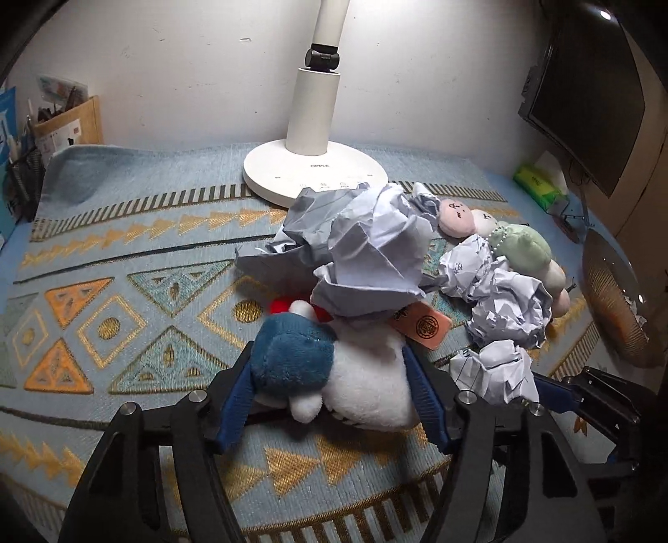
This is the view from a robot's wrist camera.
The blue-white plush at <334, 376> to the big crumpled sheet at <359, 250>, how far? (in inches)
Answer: 2.0 inches.
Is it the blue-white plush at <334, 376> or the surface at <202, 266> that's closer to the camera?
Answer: The blue-white plush at <334, 376>.
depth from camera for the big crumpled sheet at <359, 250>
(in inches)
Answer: 3.5 inches.
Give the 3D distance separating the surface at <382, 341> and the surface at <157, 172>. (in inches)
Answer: 11.8 inches.
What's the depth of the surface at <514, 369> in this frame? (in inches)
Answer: 4.2 inches.
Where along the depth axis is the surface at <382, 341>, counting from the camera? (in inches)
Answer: 4.4 inches.
